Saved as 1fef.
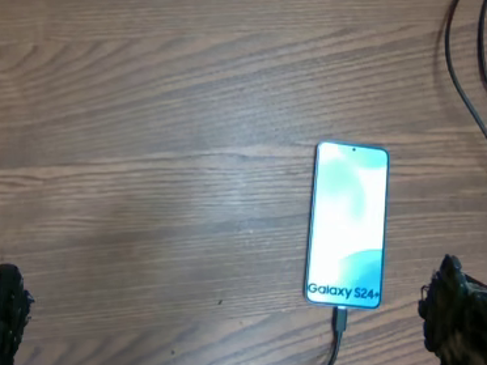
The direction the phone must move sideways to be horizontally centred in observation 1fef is left.
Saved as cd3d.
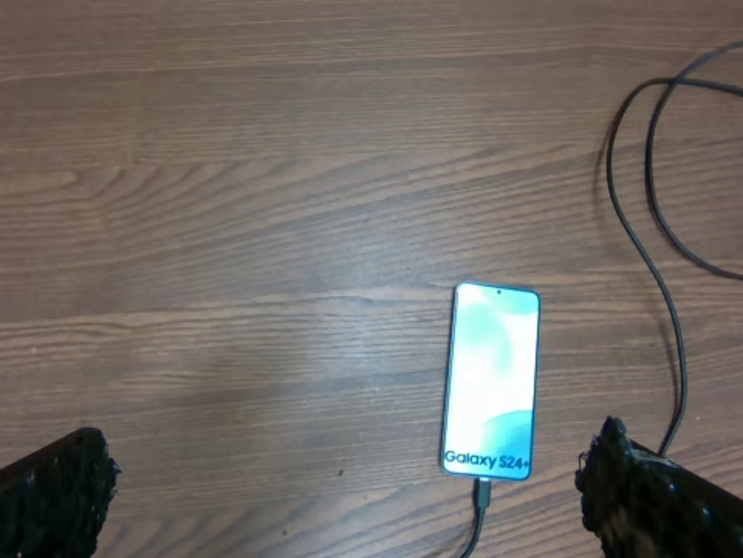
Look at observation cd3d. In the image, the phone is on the right.
